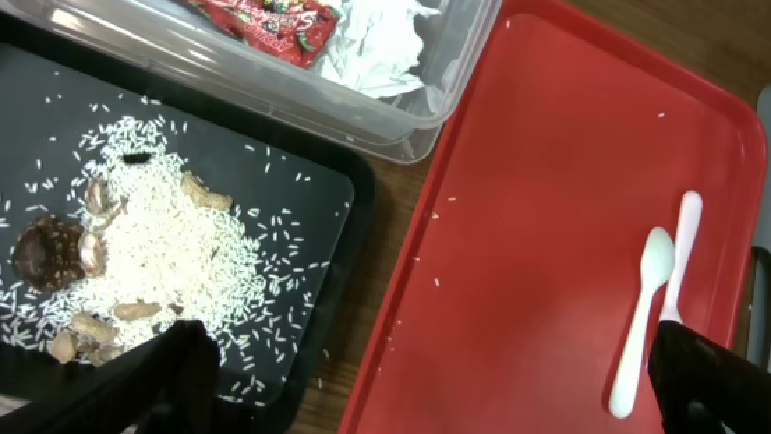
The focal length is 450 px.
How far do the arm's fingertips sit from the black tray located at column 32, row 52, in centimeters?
Around 33.0 centimeters
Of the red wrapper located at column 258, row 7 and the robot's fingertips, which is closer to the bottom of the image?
The robot's fingertips
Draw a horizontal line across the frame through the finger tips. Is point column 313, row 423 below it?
Yes
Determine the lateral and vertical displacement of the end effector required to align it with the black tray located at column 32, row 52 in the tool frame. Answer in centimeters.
25.0 centimeters left, then 2.3 centimeters up
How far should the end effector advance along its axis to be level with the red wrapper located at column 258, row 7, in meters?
Around 0.251 meters
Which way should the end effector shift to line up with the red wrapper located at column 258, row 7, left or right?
Left
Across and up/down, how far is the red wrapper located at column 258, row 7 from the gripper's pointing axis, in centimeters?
11.7 centimeters left, then 4.6 centimeters up
